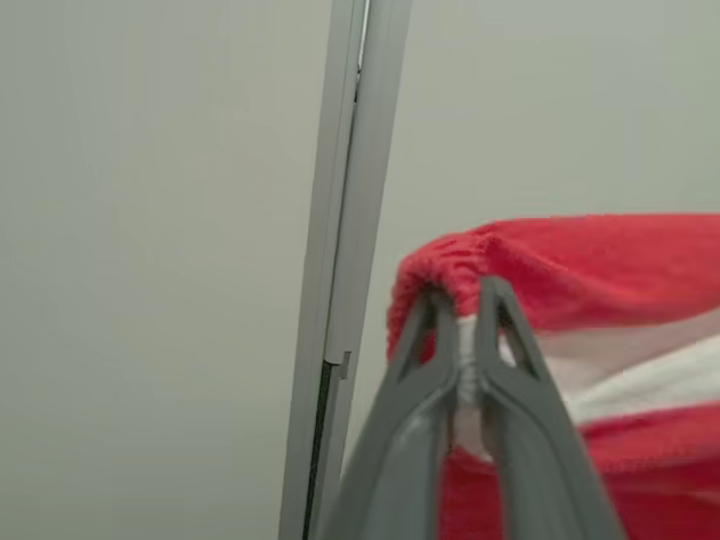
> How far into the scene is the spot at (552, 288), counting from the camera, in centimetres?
13.6
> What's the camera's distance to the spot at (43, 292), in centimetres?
49.8
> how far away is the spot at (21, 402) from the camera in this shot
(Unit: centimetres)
51.8
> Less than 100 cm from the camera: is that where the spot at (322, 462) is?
Yes
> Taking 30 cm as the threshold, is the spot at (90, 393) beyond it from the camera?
Yes
